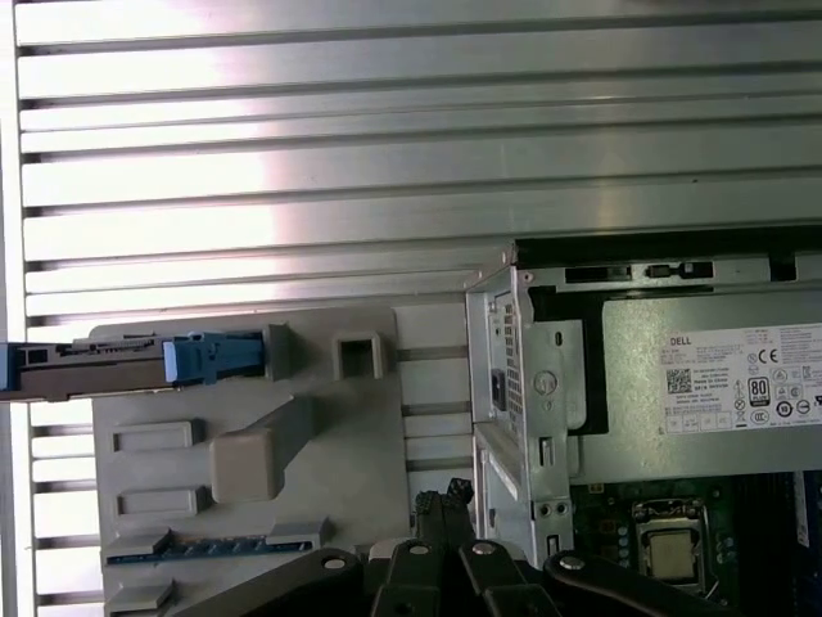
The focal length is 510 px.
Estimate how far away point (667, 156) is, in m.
0.373
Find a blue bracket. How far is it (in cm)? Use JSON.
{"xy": [201, 356], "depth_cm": 21.8}
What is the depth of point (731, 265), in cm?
20.2
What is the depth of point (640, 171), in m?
0.372
